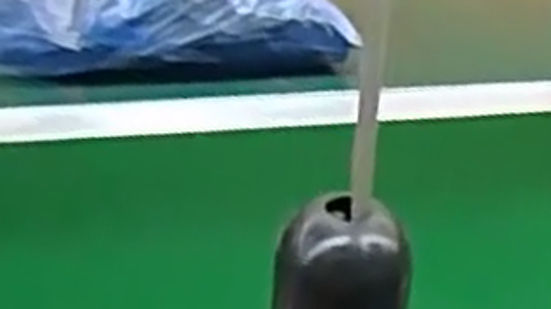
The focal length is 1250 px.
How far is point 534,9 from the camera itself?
1262mm

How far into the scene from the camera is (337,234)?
132 millimetres

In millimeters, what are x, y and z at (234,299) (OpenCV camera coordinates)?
(-32, 113, 990)

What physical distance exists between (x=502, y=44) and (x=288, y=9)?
42.5cm

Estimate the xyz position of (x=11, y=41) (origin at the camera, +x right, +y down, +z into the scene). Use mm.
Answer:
(-184, -79, 865)

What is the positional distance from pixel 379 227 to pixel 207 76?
31.35 inches

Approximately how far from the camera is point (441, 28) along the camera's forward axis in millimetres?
1291

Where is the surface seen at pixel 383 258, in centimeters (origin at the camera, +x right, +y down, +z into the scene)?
(1.1, 1.1, 13.3)

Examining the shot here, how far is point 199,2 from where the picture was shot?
0.910 meters

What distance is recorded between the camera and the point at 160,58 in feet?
2.959

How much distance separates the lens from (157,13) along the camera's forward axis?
899 mm

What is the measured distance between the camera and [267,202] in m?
0.978

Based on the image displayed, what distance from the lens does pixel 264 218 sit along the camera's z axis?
3.230ft

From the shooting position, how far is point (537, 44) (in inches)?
50.49
